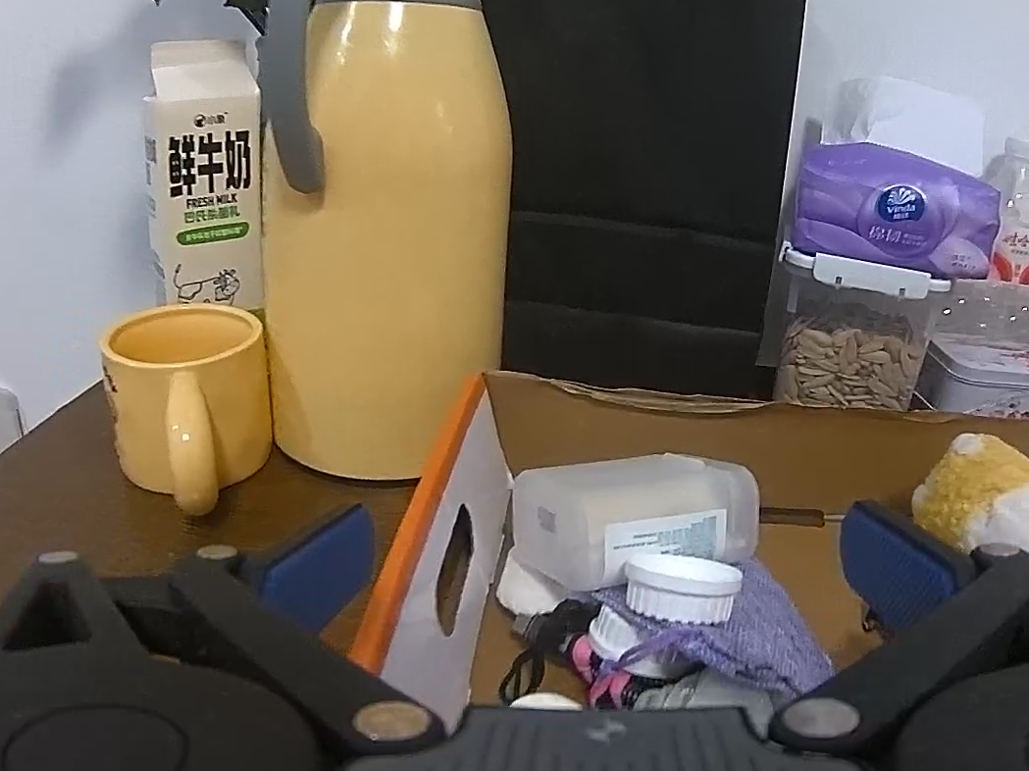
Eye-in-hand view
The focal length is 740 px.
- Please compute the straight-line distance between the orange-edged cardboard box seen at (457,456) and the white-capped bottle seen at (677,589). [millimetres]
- I'd say 109 millimetres.
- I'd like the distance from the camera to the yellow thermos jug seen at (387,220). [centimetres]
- Around 33.8 centimetres.
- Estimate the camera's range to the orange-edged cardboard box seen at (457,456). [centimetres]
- The depth is 29.1 centimetres.
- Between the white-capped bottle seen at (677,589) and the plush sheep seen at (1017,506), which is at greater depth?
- The plush sheep is deeper.
